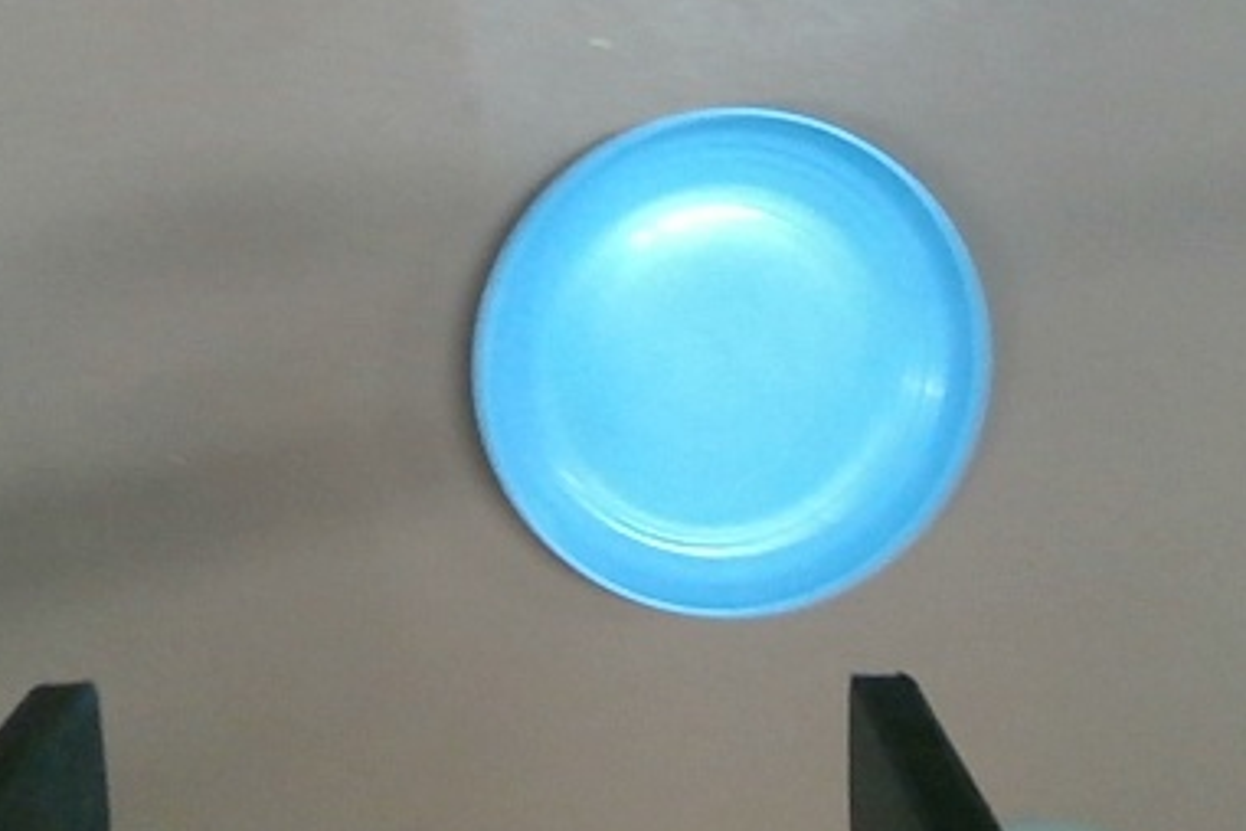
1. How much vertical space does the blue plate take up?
Its top is 2 cm up.
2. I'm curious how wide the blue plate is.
Around 20 cm across.
